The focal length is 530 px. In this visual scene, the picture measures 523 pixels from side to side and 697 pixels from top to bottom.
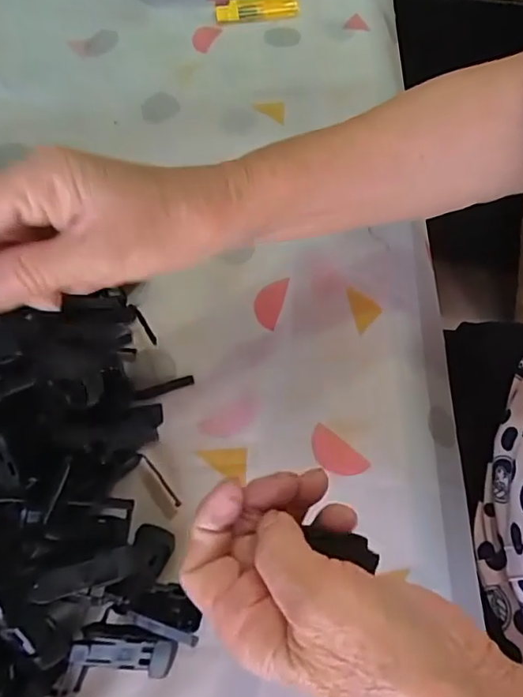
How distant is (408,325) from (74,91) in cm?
33.7

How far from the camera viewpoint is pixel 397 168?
28.7cm

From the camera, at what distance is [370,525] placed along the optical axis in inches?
11.86

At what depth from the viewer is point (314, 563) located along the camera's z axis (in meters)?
0.21

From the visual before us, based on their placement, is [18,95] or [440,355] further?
[18,95]

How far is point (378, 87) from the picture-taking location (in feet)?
1.42

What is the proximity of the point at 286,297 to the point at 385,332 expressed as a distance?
0.07 meters

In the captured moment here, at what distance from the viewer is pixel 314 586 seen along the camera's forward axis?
0.20 m

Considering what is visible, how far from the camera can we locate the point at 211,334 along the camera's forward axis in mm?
362

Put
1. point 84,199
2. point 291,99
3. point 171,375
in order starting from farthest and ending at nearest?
point 291,99 > point 171,375 > point 84,199

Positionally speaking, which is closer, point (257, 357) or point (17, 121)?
point (257, 357)

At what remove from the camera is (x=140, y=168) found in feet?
0.80

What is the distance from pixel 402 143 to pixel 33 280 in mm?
198

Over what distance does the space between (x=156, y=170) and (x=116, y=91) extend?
251mm

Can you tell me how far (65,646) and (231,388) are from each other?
0.15 m

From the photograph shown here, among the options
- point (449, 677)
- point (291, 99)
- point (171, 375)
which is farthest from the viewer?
point (291, 99)

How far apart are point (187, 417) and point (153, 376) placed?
3.7cm

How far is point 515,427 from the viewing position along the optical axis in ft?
1.21

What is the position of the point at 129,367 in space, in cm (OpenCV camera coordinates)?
(-8.1, 1.1, 35.4)

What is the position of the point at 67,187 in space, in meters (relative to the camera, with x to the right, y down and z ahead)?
(-0.080, -0.068, 0.231)

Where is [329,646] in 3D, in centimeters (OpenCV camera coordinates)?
(2.4, 10.1, 18.5)

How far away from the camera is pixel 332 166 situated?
0.27 m

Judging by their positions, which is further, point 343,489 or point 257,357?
point 257,357
